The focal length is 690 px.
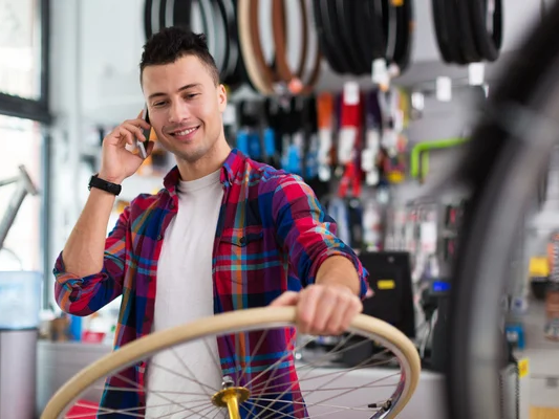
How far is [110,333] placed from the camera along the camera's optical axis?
426cm

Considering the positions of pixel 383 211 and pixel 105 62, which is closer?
pixel 383 211

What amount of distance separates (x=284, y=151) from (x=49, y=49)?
8.38 feet

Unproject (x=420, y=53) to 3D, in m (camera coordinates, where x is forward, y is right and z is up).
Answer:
(4.75, 0.96, 1.07)

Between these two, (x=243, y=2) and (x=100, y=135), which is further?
(x=100, y=135)

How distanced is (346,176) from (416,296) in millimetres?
959

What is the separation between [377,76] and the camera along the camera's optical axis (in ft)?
13.7

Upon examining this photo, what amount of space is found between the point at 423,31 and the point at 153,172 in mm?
2197

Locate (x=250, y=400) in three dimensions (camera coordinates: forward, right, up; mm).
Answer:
(1345, -57, -371)

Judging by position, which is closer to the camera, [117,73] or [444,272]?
[444,272]

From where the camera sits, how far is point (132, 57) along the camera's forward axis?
18.7 ft

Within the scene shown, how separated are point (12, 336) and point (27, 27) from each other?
3.29 meters

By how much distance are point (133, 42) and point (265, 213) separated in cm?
461

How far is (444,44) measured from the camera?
402 centimetres

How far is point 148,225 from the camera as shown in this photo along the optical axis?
5.29 feet

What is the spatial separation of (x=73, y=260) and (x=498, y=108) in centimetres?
116

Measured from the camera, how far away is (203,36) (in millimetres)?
1652

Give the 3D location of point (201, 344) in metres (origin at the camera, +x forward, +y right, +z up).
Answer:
(1.45, -0.16, -0.28)

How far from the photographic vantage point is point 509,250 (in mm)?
548

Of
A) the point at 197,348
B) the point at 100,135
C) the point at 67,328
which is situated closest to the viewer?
the point at 197,348

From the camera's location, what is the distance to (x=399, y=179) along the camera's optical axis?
15.0ft

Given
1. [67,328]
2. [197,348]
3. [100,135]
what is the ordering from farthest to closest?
[100,135] > [67,328] > [197,348]

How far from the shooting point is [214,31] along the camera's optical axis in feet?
16.0
